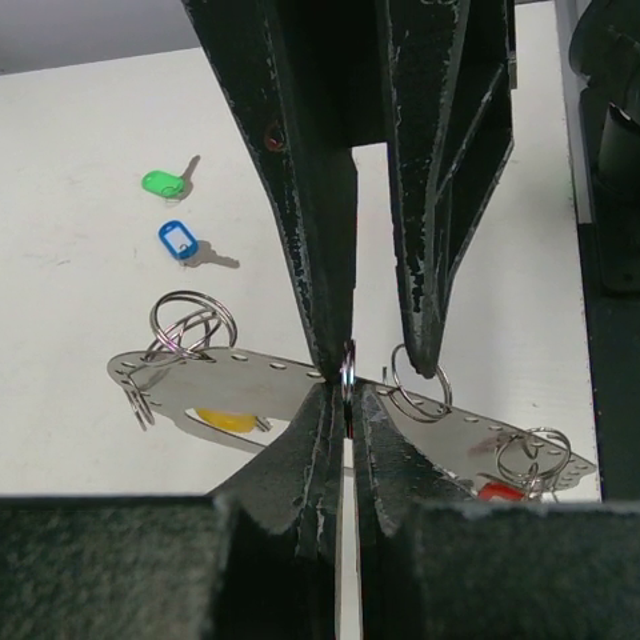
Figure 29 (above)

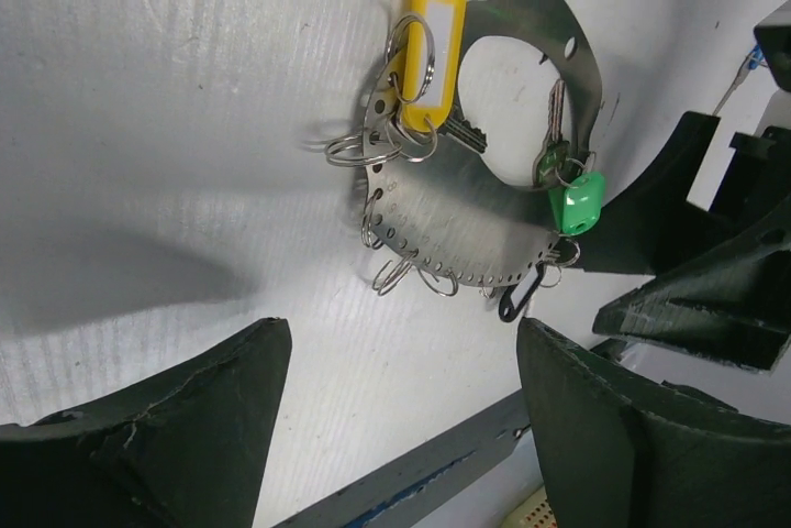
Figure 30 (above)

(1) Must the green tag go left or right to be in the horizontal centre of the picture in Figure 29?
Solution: Right.
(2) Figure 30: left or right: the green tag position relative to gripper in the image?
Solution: Right.
